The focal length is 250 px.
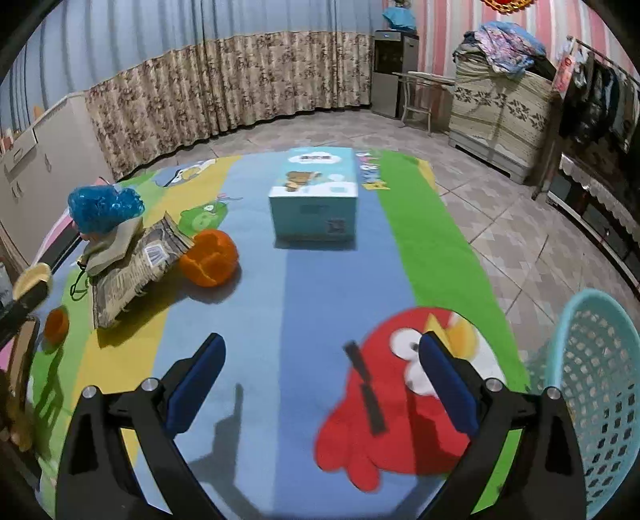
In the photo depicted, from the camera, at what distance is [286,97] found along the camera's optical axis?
2046 mm

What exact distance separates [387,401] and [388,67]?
2847 mm

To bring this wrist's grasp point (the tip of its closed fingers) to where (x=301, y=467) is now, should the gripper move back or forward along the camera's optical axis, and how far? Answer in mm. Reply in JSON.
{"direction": "back", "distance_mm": 30}

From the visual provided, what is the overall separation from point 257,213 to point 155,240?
4.22 inches

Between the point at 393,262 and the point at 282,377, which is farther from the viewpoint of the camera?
the point at 393,262

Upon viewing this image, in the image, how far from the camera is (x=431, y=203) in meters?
0.264

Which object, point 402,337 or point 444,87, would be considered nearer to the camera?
point 402,337

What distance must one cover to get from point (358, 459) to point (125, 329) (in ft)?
0.658

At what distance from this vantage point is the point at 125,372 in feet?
0.425

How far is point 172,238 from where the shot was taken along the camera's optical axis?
0.181 m

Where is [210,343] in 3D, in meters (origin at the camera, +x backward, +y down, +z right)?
(-0.097, 0.036, -0.049)

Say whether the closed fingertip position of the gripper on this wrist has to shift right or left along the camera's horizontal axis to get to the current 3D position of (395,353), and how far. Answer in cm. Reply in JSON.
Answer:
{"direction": "right", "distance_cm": 4.6}

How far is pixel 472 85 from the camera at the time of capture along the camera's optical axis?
121.7cm

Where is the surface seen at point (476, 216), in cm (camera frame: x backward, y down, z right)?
(-104.6, -23.2, 77.8)

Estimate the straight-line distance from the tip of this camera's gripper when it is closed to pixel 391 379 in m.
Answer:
0.054

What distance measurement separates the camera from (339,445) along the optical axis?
10.8 centimetres

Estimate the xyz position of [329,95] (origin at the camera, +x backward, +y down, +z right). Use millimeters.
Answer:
(-2219, -1800, 90)

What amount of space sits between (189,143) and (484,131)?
2467mm

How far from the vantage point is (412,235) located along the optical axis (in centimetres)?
22.0

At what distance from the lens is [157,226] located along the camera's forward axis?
0.637ft

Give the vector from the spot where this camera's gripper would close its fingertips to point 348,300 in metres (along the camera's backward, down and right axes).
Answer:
(-0.045, -0.009, 0.018)

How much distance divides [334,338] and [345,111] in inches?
112.07

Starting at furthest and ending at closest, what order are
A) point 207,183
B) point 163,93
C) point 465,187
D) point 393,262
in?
point 163,93
point 465,187
point 207,183
point 393,262

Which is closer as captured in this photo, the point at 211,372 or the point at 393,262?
the point at 211,372

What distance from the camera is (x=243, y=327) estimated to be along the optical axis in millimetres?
161

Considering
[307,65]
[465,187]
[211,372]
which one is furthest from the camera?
[307,65]
